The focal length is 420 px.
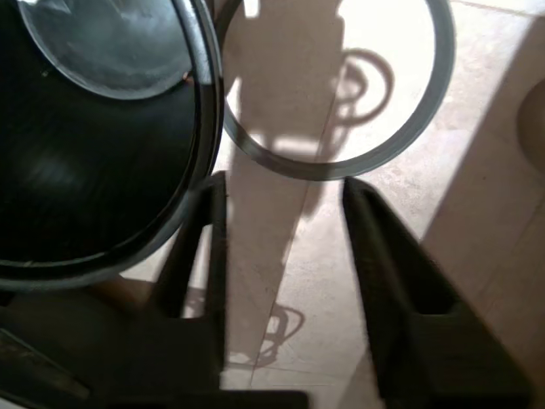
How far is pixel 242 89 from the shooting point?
18.19 inches

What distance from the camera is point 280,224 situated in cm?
56.7

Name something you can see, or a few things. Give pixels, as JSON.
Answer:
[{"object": "grey ring", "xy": [431, 97]}]

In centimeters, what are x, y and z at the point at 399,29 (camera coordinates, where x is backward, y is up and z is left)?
(-43.2, 17.8, -12.8)

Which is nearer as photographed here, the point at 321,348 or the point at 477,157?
the point at 477,157

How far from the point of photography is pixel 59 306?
20.25 inches

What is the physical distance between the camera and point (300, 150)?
19.84 inches

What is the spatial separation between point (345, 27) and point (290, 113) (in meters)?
0.105

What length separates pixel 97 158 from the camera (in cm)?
36.6

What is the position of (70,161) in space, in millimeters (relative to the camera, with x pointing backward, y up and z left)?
(-358, 37, 176)

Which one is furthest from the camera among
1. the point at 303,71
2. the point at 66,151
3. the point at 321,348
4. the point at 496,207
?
the point at 321,348

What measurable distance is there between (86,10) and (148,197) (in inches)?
9.33

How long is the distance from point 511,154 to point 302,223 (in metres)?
0.267

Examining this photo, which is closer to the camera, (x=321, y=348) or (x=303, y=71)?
(x=303, y=71)

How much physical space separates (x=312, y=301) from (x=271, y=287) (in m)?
0.070

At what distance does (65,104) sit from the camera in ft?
1.363

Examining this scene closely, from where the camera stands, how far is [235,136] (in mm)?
491

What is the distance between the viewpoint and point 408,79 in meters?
0.460
